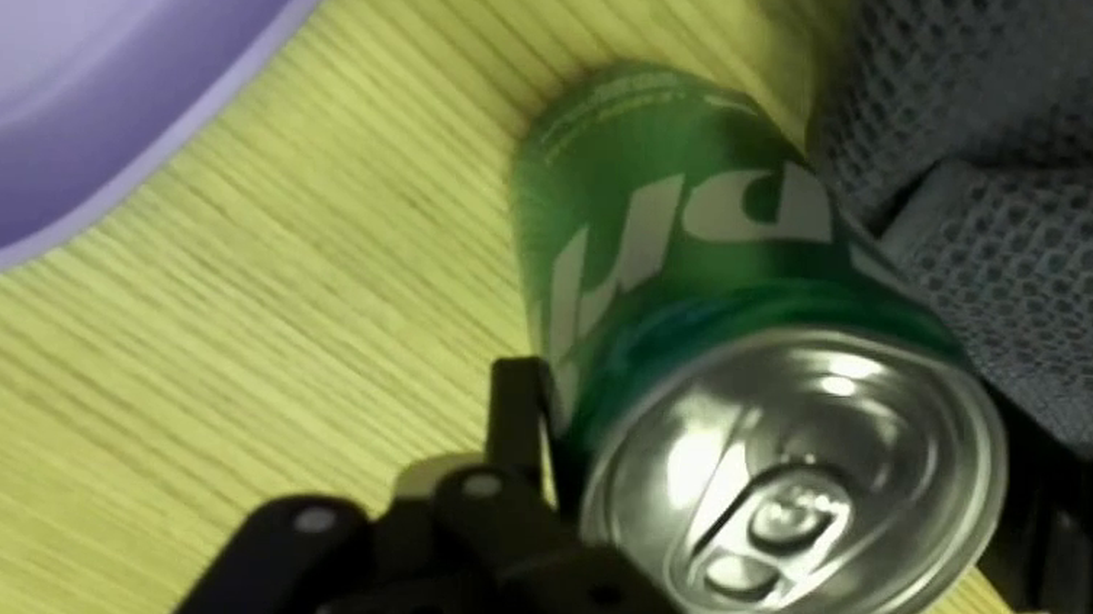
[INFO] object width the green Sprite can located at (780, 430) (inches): 2.0
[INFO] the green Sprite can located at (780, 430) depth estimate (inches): 5.3
